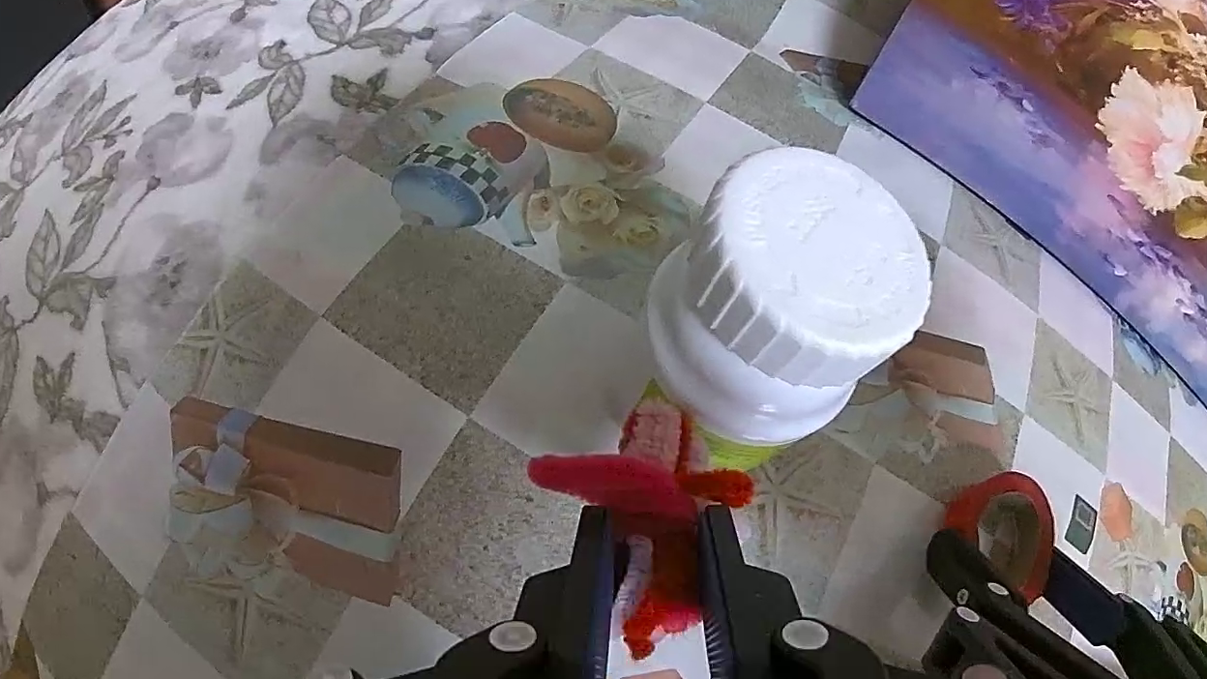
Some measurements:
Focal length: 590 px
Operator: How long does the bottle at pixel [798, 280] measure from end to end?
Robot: 6.8 centimetres
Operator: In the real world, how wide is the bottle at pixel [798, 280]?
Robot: 4.3 centimetres
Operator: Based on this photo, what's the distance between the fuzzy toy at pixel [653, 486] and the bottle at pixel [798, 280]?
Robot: 4.8 centimetres
